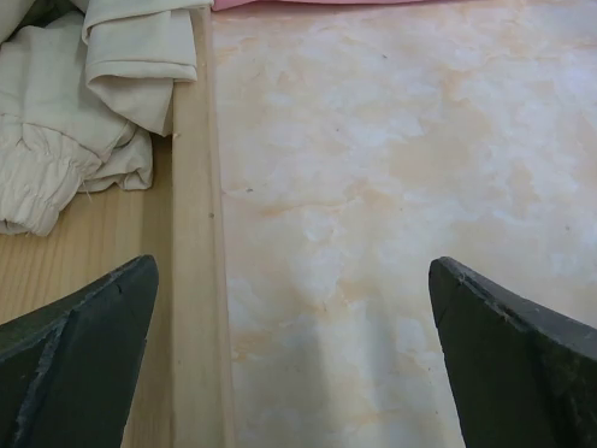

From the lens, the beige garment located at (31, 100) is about 20.3 centimeters away.
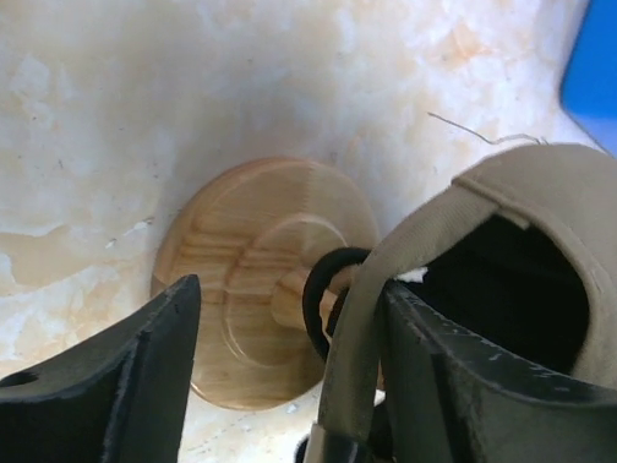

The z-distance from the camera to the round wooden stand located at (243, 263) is 25.3 centimeters.
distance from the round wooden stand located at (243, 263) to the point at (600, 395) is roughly 20.1 centimeters
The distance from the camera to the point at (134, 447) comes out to 8.7 centimeters.
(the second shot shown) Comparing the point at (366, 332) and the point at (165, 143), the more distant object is the point at (165, 143).
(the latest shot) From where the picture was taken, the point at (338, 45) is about 29.1 centimeters away.
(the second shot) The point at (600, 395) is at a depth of 6.7 centimeters.
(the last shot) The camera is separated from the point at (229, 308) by 25.4 centimeters.
